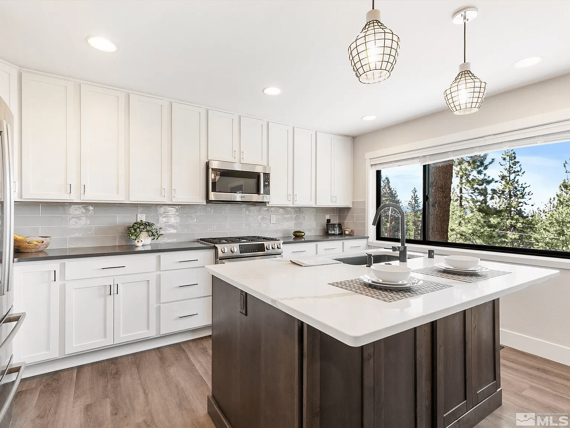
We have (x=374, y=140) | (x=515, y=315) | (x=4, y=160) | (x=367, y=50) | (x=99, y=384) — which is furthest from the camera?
(x=374, y=140)

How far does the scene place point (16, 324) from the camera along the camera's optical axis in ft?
4.96

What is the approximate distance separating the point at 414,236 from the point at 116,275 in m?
3.33

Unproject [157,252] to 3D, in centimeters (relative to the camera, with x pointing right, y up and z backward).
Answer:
(-115, -35, -274)

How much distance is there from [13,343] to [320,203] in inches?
132

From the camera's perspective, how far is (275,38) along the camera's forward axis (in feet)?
6.61

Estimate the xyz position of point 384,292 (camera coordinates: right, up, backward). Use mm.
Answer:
(416, -330, -1267)

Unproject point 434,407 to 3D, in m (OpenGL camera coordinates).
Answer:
(0.72, -0.93, -1.46)

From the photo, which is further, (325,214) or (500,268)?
(325,214)

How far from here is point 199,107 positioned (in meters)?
3.22

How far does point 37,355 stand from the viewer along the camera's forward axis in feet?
7.35

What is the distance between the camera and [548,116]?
2.58 metres

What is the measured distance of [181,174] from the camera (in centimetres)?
313

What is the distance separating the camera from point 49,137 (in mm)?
2494

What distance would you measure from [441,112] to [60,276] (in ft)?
13.1

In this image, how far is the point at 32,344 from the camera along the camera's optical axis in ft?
7.30

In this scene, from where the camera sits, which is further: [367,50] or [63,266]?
[63,266]

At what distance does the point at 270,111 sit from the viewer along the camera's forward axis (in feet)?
11.2

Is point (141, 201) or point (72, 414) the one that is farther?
point (141, 201)

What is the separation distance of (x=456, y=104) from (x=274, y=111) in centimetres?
219

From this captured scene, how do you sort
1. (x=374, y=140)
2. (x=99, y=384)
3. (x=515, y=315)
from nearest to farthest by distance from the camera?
(x=99, y=384), (x=515, y=315), (x=374, y=140)

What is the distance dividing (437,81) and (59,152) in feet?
10.8

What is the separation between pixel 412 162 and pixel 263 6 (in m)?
2.71
